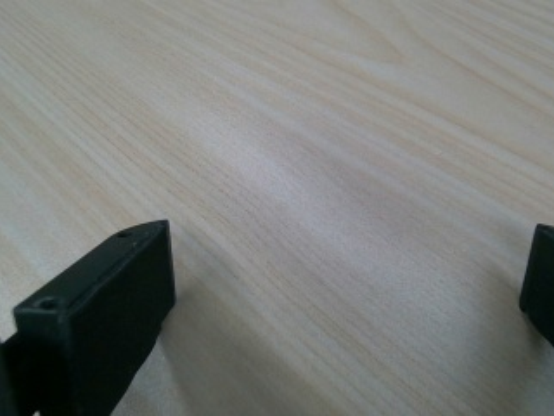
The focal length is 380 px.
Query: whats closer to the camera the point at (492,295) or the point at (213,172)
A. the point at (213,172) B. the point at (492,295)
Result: B
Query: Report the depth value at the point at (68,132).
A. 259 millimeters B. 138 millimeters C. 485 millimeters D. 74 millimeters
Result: B
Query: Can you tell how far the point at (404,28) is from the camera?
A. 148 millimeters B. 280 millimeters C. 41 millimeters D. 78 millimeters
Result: A
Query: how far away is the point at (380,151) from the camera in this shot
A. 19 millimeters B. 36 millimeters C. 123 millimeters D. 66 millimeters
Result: C
